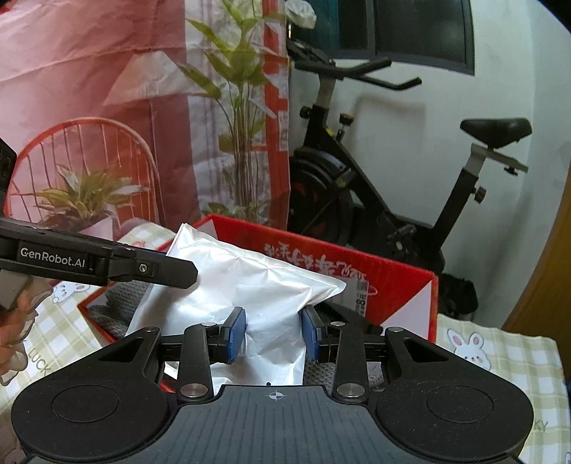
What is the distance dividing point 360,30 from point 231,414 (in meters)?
1.503

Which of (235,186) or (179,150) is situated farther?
(235,186)

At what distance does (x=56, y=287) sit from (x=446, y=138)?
52.21 inches

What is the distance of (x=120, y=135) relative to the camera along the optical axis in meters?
0.501

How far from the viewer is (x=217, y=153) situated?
2.388ft

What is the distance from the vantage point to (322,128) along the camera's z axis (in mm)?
916

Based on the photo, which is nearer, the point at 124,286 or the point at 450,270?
the point at 124,286

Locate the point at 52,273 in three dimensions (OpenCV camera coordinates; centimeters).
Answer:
(-9.9, 1.1, 9.0)

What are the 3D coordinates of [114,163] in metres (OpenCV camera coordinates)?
(-0.367, -0.199, 0.517)

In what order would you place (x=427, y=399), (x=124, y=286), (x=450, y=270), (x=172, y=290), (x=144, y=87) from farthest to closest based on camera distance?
1. (x=450, y=270)
2. (x=144, y=87)
3. (x=124, y=286)
4. (x=172, y=290)
5. (x=427, y=399)

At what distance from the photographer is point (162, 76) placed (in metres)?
0.507

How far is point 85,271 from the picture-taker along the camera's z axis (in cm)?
10.2

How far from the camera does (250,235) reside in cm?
35.0

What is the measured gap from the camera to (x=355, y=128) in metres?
1.094

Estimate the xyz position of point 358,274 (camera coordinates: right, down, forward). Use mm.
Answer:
(97, 28, 294)

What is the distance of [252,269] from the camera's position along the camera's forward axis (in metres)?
0.156

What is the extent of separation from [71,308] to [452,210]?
40.06 inches

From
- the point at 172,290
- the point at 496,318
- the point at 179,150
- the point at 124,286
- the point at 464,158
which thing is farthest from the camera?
the point at 464,158

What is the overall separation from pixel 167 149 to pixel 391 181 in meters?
0.926

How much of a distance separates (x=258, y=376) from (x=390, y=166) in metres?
1.149

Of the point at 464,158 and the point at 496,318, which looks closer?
the point at 496,318

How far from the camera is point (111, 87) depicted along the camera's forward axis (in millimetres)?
428

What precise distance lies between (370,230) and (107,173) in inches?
35.88
